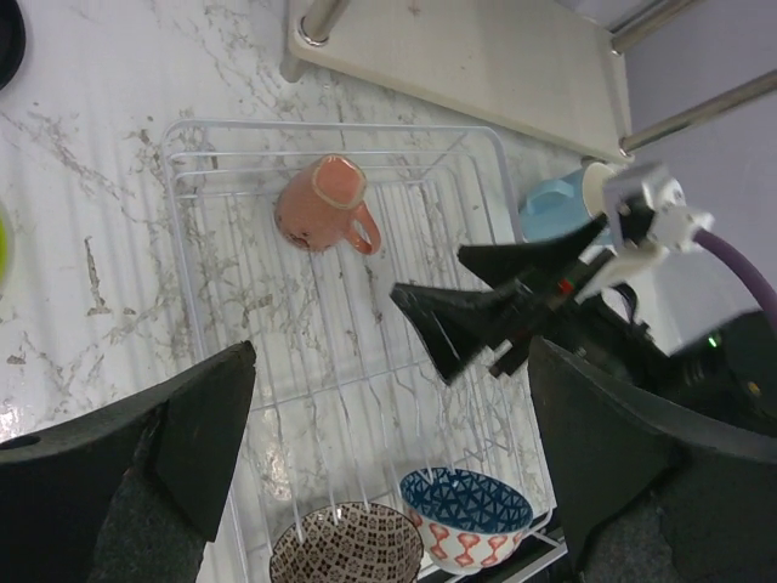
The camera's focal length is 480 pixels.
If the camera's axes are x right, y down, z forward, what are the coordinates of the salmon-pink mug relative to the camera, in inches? (-2.3, -2.7, 14.7)
